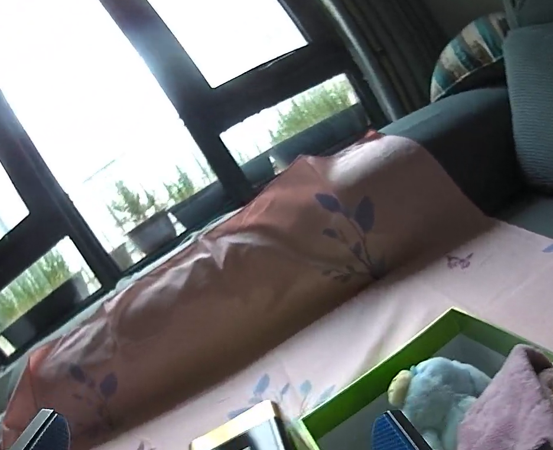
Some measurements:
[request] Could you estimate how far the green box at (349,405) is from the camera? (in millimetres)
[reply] Approx. 313 millimetres
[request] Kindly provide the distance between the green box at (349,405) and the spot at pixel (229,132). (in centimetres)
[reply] Approx. 114.8 centimetres
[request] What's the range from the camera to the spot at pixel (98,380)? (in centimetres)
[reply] Approx. 59.4 centimetres
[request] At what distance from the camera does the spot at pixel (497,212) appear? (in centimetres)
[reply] Approx. 63.7 centimetres
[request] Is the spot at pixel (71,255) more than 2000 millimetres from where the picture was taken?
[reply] No
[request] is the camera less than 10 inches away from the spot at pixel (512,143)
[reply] No
